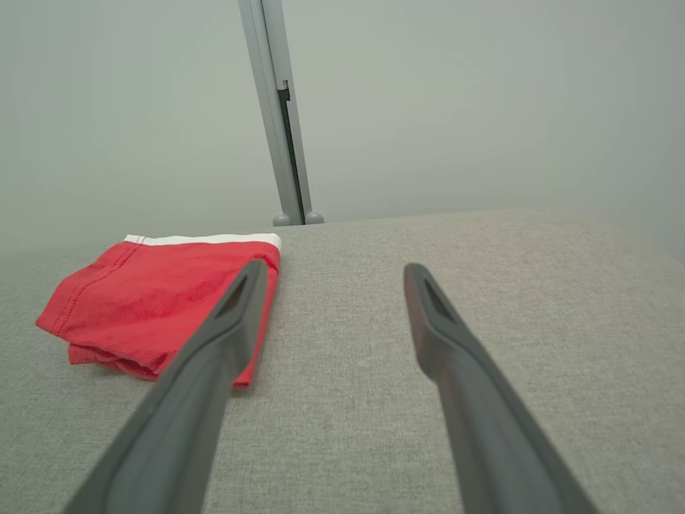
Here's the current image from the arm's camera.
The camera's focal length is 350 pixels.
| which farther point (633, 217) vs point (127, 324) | point (633, 217) |
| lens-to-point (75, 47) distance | 585 mm |
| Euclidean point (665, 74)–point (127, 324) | 834 mm |
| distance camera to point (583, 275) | 308 mm |
